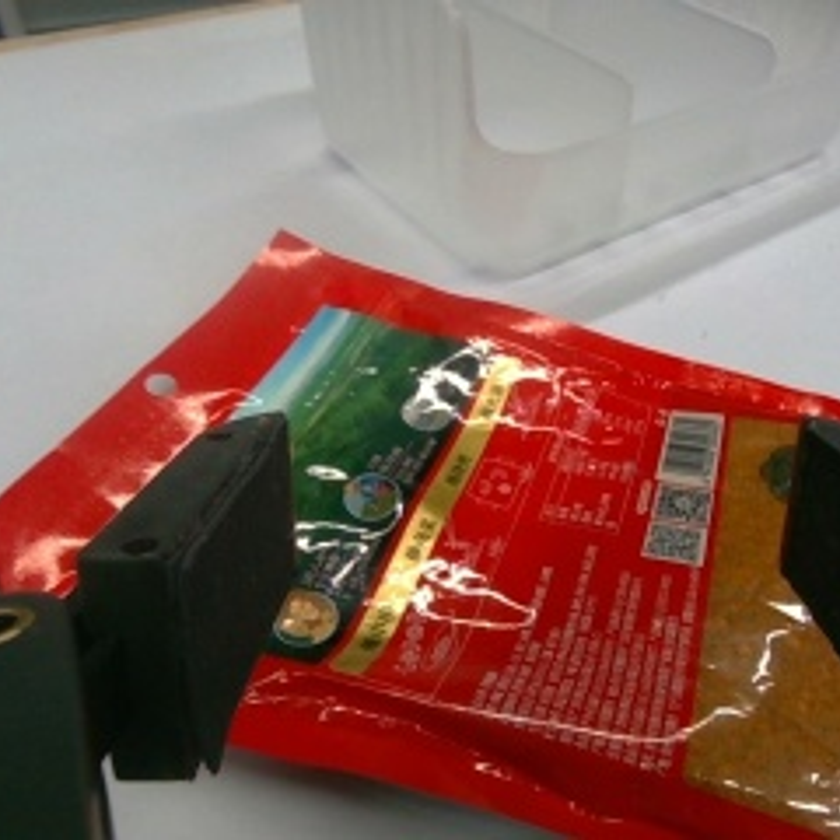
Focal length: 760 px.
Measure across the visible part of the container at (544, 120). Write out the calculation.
Real size ≈ 22.4 cm
Edges: (327, 136), (831, 136)
Size in pixels = 831 - 327 = 504 px
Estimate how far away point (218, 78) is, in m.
0.37
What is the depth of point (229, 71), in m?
0.38
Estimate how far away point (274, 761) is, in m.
0.15
